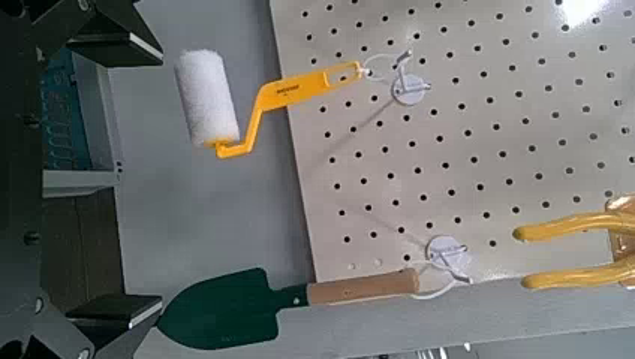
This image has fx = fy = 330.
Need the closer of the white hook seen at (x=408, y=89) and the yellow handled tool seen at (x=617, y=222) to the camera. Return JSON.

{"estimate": "yellow handled tool"}

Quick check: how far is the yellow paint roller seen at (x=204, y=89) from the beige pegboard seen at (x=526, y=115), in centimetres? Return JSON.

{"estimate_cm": 31}

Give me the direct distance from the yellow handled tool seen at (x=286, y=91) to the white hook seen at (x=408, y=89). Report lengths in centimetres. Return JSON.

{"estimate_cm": 14}

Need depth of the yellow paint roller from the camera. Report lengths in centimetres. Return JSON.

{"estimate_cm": 27}

